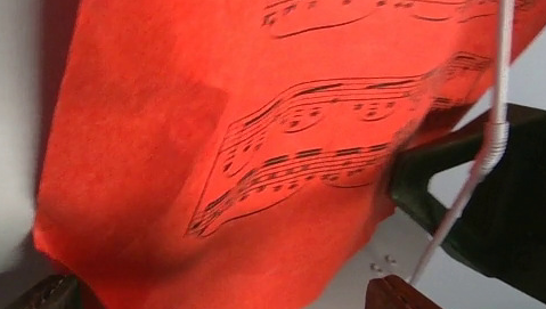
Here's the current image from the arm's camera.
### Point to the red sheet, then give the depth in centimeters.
[278, 80], 9.6 cm

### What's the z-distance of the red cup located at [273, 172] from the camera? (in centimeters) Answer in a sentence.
The camera can't see the red cup from here.

